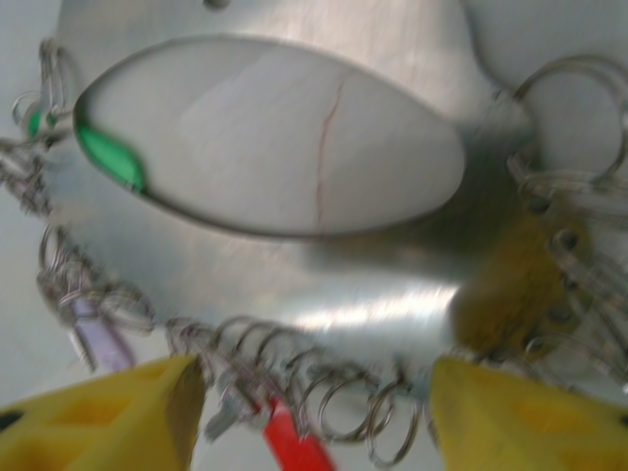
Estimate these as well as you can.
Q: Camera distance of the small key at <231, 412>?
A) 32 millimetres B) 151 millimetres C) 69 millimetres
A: B)
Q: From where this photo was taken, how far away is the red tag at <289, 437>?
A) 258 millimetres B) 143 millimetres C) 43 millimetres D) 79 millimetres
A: B)
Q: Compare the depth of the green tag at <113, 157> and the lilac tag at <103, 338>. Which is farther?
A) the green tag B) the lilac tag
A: B)
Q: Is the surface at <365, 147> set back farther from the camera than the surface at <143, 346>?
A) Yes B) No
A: B)
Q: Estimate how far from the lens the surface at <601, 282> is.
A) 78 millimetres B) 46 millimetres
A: A)
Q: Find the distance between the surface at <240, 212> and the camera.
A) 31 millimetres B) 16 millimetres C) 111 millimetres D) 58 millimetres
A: C)
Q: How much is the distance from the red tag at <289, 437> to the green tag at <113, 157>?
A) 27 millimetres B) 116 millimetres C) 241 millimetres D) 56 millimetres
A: B)
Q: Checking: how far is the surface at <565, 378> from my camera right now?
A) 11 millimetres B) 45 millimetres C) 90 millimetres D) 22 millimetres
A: C)
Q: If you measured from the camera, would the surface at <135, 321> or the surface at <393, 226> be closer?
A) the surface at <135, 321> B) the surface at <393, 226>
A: B)
